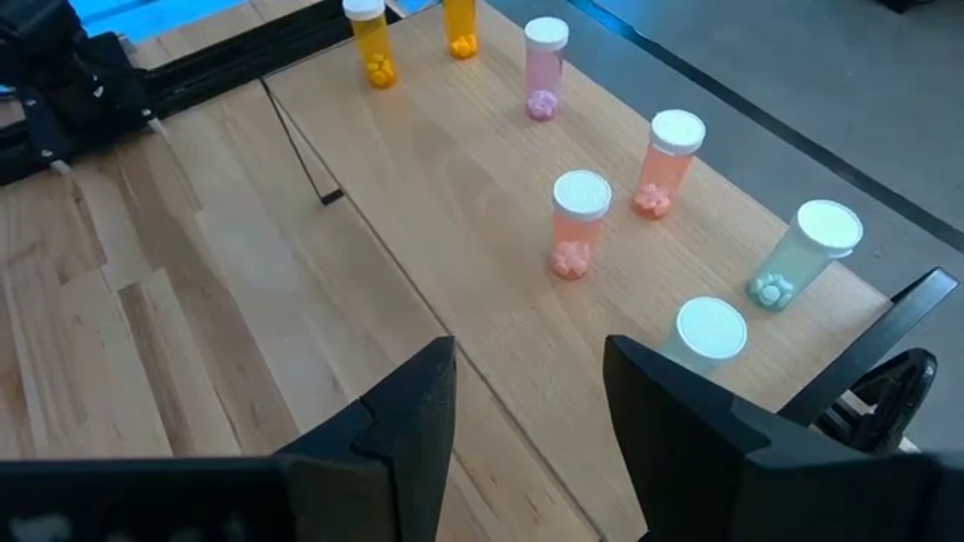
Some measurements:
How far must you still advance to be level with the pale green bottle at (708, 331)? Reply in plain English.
7.0 centimetres ahead.
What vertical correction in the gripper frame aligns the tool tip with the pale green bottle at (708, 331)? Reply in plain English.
Move the gripper 3.1 centimetres down.
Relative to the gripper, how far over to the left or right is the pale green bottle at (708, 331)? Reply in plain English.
From here, 7.2 centimetres to the right.
